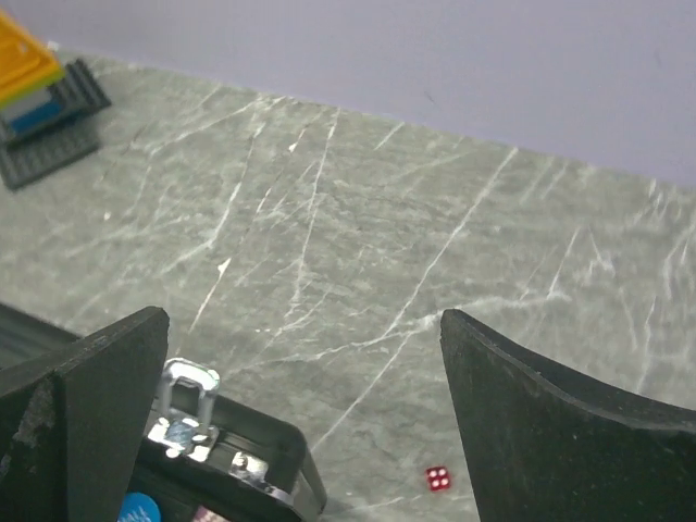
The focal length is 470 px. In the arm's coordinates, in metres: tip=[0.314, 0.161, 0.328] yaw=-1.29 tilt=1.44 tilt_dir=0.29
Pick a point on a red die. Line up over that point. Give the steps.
Red die: pixel (437, 473)
Going straight down, the gripper lands at: (354, 475)
Offset right in the picture ≈ 0.072 m
Offset up in the picture ≈ 0.000 m
Picture right, in the arm's axes = (cos(yaw), sin(yaw)) = (cos(-1.29), sin(-1.29)) = (0.277, -0.961)
Picture up, in the arm's axes = (-sin(yaw), cos(yaw)) = (0.961, 0.277)
Move = offset right × picture right + offset up × picture up = 0.072 × (0.277, -0.961) + 0.000 × (0.961, 0.277) = (0.020, -0.069) m
Goal = tip + move = (0.314, 0.161) + (0.020, -0.069) = (0.334, 0.092) m
Length of the move = √(0.020² + (-0.069)²) = 0.072 m
Already lined up (within 0.02 m)? 0.072 ≥ 0.02, so no
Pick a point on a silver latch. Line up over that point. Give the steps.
Silver latch: pixel (187, 434)
Going straight down, the gripper lands at: (354, 475)
Offset right in the picture ≈ -0.059 m
Offset up in the picture ≈ -0.019 m (measured parallel to the ground, though from here the point appears above the landing spot)
Picture right, in the arm's axes = (cos(yaw), sin(yaw)) = (cos(-1.29), sin(-1.29)) = (0.277, -0.961)
Picture up, in the arm's axes = (-sin(yaw), cos(yaw)) = (0.961, 0.277)
Move = offset right × picture right + offset up × picture up = -0.059 × (0.277, -0.961) + (-0.019) × (0.961, 0.277) = (-0.035, 0.051) m
Goal = tip + move = (0.314, 0.161) + (-0.035, 0.051) = (0.279, 0.212) m
Length of the move = √((-0.035)² + 0.051²) = 0.062 m
Already lined up (within 0.02 m)? 0.062 ≥ 0.02, so no
